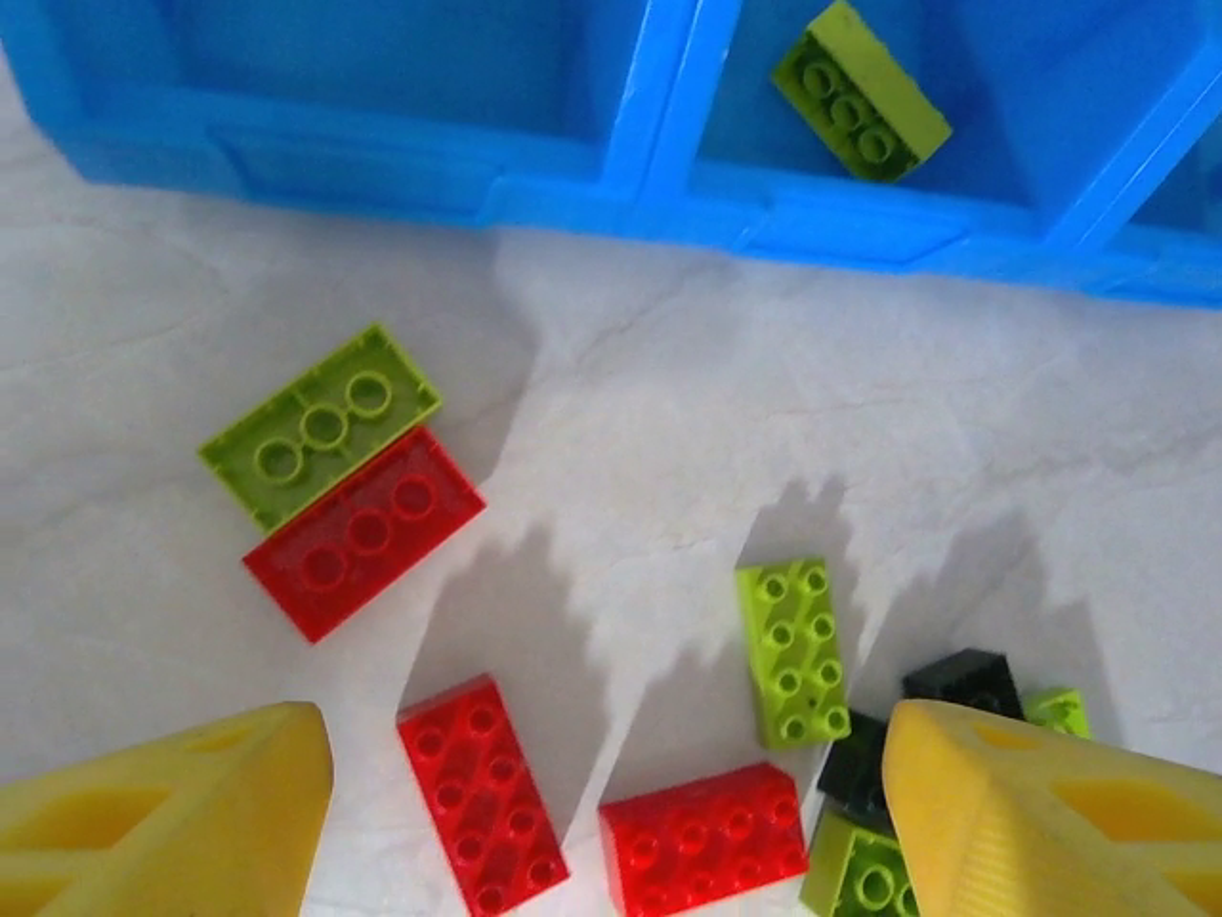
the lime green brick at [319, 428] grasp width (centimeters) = 3.1
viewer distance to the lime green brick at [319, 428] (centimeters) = 22.0
